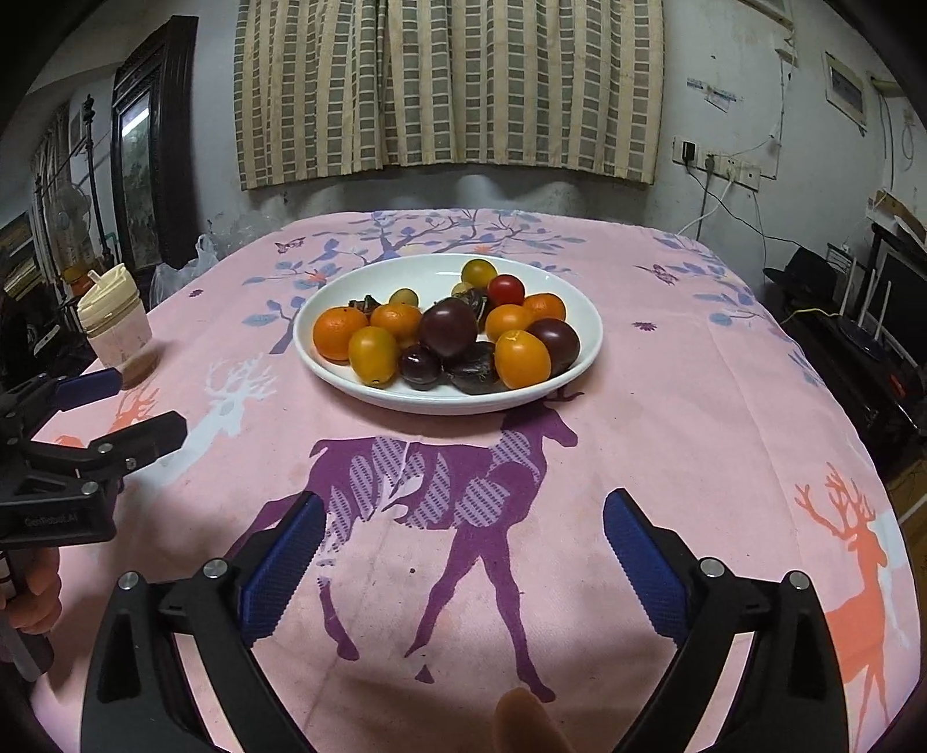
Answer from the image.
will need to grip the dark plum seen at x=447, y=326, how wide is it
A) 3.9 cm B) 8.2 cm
A
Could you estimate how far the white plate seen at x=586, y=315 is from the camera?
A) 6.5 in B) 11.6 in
B
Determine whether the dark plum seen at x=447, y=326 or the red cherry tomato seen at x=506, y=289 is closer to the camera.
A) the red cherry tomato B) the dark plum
B
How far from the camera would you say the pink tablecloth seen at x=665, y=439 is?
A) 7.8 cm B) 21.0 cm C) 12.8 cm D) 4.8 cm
B
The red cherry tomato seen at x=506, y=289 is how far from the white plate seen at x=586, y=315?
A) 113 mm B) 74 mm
B
